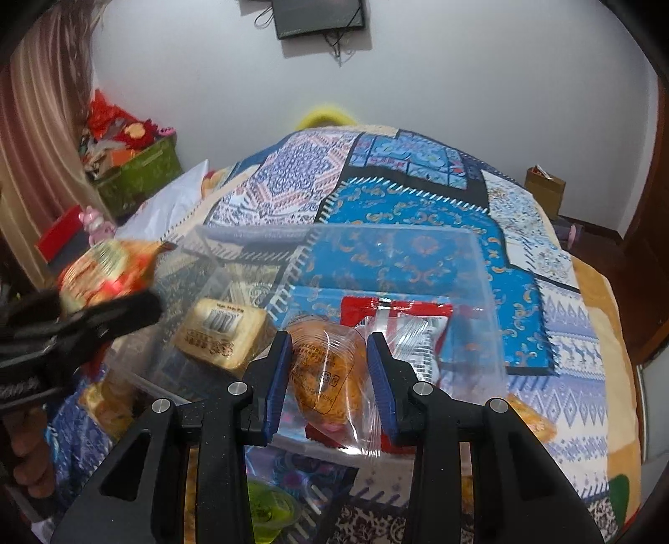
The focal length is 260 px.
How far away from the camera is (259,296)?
25.5 cm

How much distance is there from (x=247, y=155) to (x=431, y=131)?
3.312 feet

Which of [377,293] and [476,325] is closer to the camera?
[476,325]

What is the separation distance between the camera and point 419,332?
0.545 feet

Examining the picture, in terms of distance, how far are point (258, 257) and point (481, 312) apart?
20.3 cm

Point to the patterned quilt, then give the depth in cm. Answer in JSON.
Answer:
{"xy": [418, 197], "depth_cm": 33.1}

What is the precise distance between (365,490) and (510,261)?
0.822ft

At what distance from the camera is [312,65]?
904mm

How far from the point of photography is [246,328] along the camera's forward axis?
0.178 m

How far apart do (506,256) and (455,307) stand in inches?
4.08

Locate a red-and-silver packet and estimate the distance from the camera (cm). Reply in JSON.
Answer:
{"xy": [402, 318], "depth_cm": 17.9}

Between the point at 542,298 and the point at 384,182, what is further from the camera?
the point at 384,182

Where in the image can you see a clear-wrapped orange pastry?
(324, 368)

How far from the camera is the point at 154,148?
1.150 meters

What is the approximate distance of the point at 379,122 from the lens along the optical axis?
1.068 metres

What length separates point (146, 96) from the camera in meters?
1.046

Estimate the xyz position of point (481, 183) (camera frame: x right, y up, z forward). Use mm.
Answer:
(249, 151, 344)

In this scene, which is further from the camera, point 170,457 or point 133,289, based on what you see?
point 133,289

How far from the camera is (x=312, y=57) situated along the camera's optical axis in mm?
873

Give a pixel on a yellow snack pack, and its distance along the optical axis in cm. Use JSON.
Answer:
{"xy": [222, 333], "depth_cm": 17.8}

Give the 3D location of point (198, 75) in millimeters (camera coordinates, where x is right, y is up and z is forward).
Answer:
(-711, 1113, 968)
